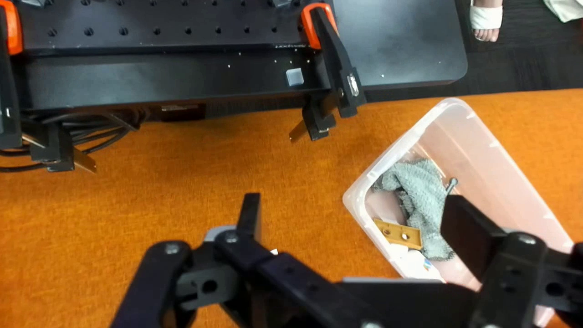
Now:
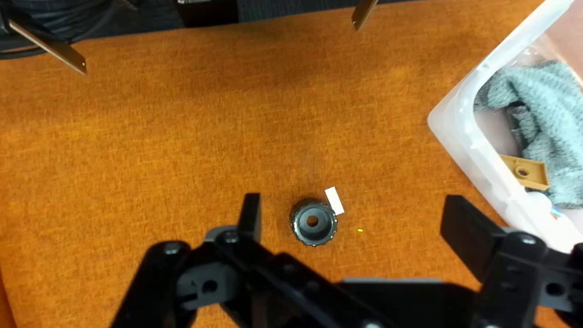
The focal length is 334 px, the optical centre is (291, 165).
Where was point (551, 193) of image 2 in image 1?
[425, 250]
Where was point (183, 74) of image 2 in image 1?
[161, 163]
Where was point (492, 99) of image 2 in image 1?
[385, 185]
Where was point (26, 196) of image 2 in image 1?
[22, 263]
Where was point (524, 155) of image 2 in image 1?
[407, 223]
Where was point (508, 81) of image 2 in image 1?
[393, 174]
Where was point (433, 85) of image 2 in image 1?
[347, 172]
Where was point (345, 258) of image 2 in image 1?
hidden
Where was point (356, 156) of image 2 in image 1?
[293, 224]
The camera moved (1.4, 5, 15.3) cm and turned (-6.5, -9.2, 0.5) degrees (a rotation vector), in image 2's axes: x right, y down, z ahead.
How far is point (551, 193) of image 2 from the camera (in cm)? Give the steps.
In image 1: (425, 250)
Lens distortion: small
Corrected for the turn = (425, 250) rotated by (6.5, 9.2, -0.5) degrees = (489, 214)
Parallax in x = 489 - 551 = -62 px
Pixels from centre = 489 - 291 = 198 px
Depth = (focal length * move right - pixels from centre * move ahead) / parallax = (334 * 1.4 - 198 * 15.3) / (-62) = (467.6 - 3029.4) / (-62) = -2561.8 / (-62) = 41.3 cm
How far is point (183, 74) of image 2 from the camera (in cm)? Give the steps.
In image 1: (161, 163)
Lens distortion: small
Corrected for the turn = (161, 163) rotated by (6.5, 9.2, -0.5) degrees = (219, 127)
Parallax in y = 127 - 74 = 53 px
Pixels from centre = 127 - 165 = -38 px
Depth = (focal length * move down - pixels from centre * move ahead) / parallax = (334 * 5 - (-38) * 15.3) / 53 = (1670 - (-581.4)) / 53 = 2251.4 / 53 = 42.5 cm
